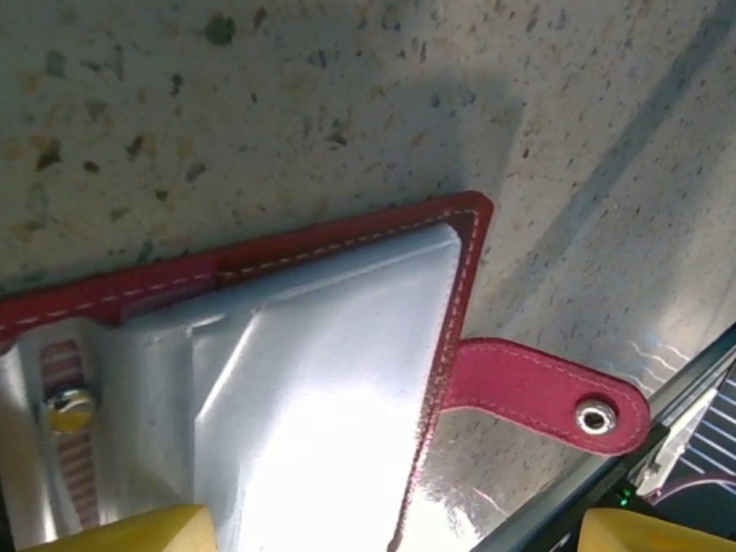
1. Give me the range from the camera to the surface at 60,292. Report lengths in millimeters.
Roughly 70 mm
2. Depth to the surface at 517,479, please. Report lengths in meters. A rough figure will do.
Roughly 0.24 m
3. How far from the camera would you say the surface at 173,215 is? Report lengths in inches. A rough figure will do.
Roughly 3 in
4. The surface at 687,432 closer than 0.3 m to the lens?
No
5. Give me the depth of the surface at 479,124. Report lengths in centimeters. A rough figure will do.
Roughly 11 cm
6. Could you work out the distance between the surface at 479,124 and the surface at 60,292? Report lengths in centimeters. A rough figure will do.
Roughly 8 cm
